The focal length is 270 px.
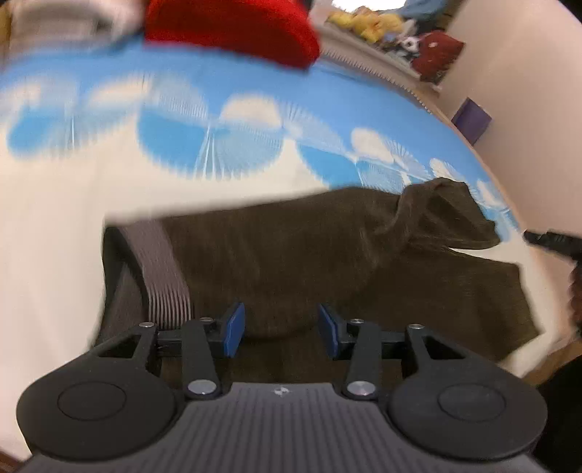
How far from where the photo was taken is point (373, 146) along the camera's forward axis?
629 millimetres

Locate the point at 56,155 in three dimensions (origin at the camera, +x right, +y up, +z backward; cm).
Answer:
(-33.9, 12.8, -28.5)

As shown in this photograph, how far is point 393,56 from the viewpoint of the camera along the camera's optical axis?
1.220m

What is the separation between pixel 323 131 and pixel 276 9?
17.13 inches

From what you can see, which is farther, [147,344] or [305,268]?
[305,268]

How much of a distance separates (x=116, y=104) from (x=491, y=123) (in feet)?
5.861

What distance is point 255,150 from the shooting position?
0.445 metres

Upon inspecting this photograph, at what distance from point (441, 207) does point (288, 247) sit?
418mm

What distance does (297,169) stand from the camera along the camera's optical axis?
455mm

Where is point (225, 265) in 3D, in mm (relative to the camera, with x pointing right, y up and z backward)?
(-58, -24, -270)

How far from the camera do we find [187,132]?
1.346ft

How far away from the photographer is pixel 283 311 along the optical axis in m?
0.266

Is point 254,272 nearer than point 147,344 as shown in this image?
No

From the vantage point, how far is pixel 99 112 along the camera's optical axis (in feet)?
1.194

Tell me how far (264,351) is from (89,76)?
0.673 metres

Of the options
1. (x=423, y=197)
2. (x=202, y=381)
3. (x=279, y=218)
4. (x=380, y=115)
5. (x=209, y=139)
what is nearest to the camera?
(x=202, y=381)

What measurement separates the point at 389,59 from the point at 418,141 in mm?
780

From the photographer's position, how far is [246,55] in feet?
2.344

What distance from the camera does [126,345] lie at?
3.10 inches

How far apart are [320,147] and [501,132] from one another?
1384mm

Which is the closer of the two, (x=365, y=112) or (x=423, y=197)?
(x=423, y=197)

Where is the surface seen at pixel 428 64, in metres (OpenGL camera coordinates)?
(0.856, 1.046, -1.190)

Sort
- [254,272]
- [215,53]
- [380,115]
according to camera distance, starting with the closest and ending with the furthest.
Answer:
[254,272]
[215,53]
[380,115]
